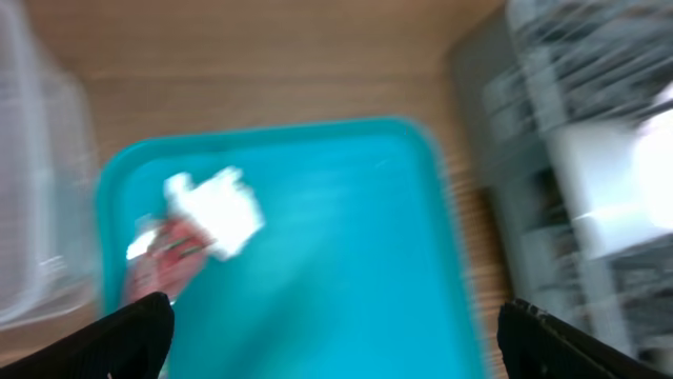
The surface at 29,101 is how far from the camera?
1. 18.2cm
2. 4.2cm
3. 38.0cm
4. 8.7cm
1.
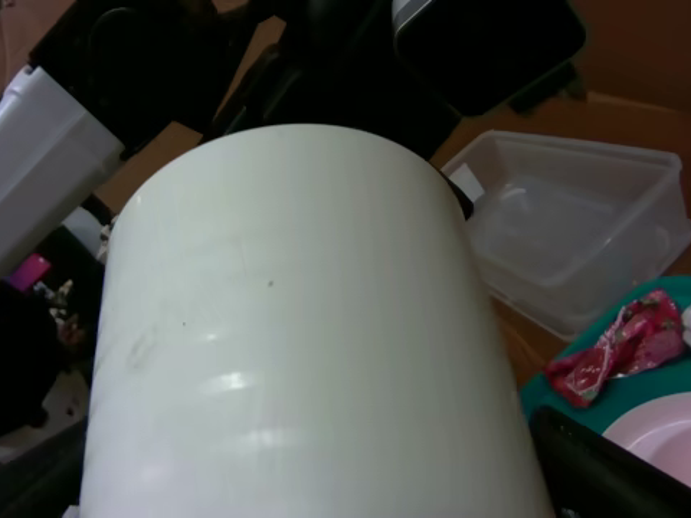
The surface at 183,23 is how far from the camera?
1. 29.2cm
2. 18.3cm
2.
